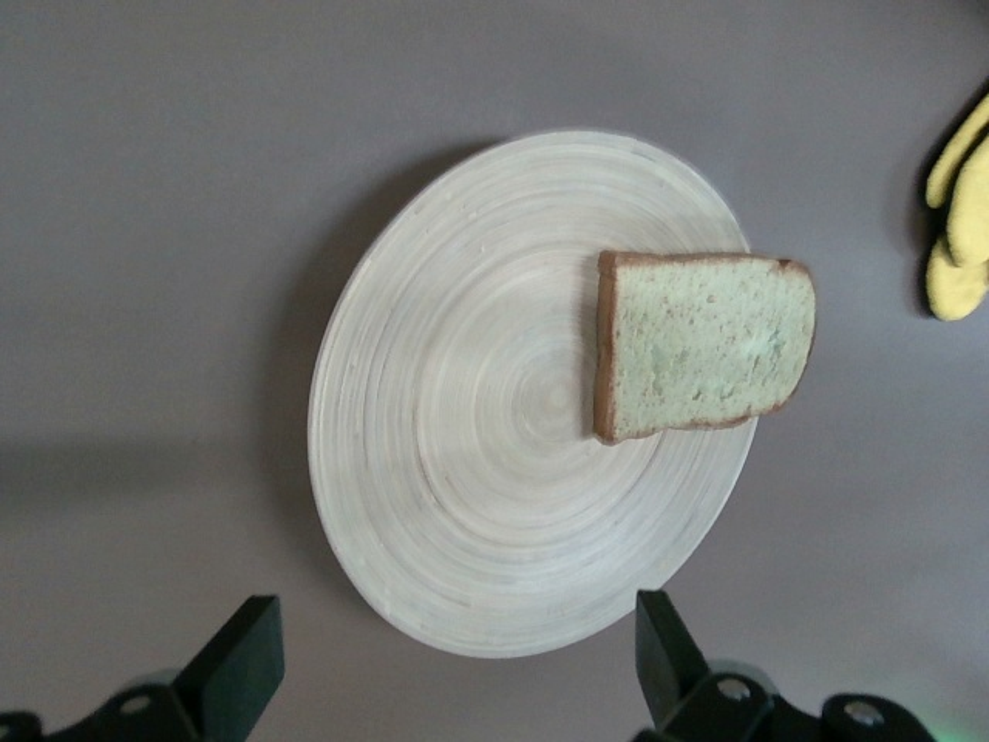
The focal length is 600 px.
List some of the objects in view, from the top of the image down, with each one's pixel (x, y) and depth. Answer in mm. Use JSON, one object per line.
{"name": "bread slice", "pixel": [711, 340], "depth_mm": 367}
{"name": "round white wooden plate", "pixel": [462, 483], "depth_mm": 348}

